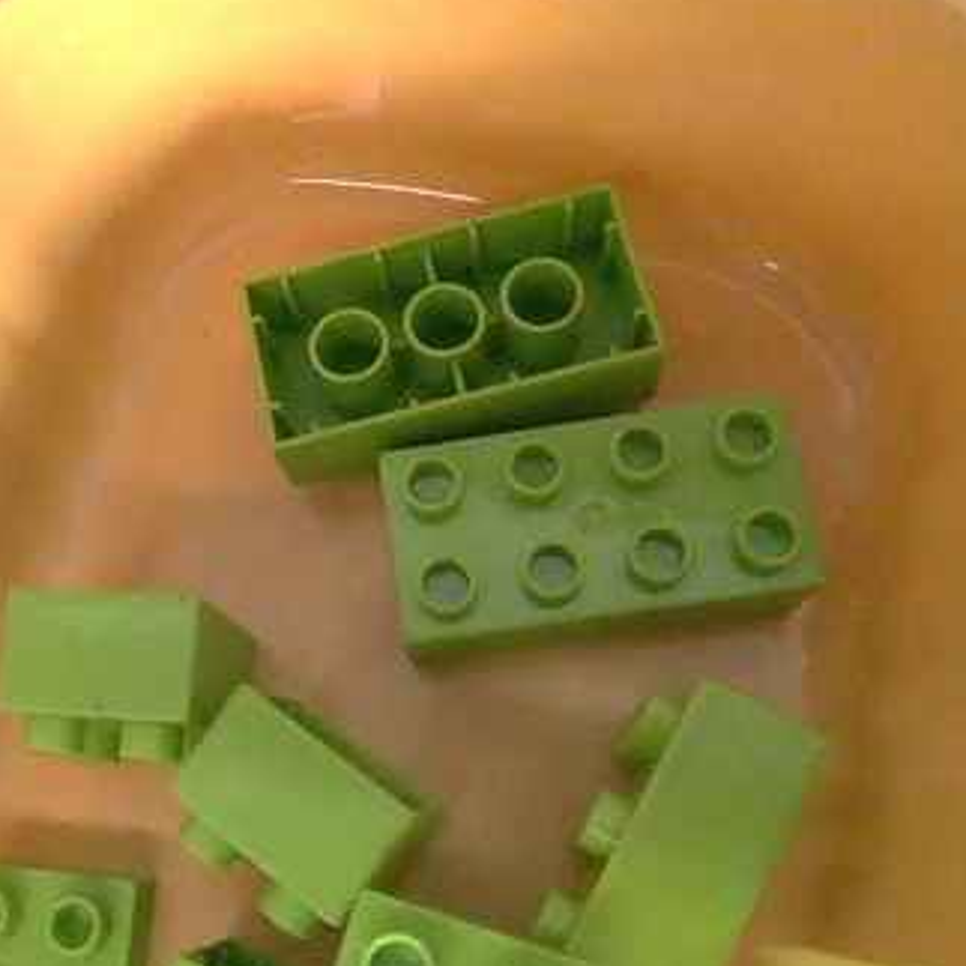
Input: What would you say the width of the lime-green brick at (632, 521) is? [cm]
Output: Maybe 3.2 centimetres.
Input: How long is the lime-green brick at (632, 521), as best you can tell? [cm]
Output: I'd say 6.3 centimetres.
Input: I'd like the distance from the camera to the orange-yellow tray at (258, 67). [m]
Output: Somewhere near 0.197 metres.
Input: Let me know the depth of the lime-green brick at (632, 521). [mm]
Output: Roughly 179 millimetres from the viewpoint.
